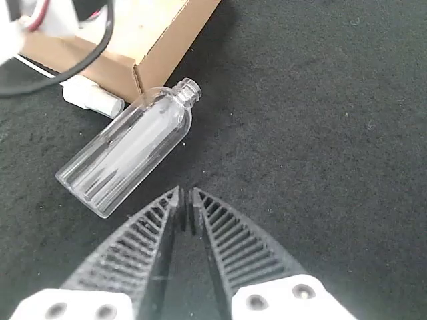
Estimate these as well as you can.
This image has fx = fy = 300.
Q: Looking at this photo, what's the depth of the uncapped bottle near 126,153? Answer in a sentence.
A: From the look of it, the uncapped bottle near 126,153 is 17.8 centimeters from the camera.
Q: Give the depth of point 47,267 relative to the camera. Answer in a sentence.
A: The camera is separated from point 47,267 by 18.1 centimeters.
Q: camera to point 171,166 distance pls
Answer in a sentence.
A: The range from the camera to point 171,166 is 20.7 centimeters.
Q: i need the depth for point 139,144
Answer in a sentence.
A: The range from the camera to point 139,144 is 18.2 centimeters.
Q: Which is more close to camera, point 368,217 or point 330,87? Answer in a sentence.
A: Measured from the camera, the closer of point 368,217 and point 330,87 is point 368,217.
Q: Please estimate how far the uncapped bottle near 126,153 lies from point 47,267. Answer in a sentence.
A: The estimated distance from point 47,267 to the uncapped bottle near 126,153 is 8.3 centimeters.
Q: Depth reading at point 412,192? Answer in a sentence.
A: From the lens, point 412,192 is about 20.0 centimeters away.
